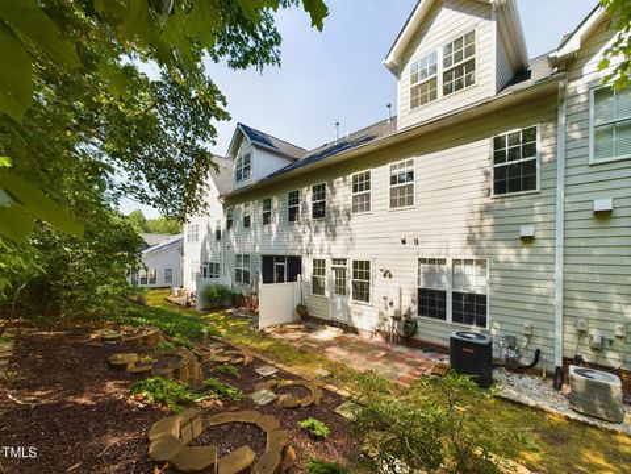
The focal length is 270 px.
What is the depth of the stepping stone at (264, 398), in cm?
412.3
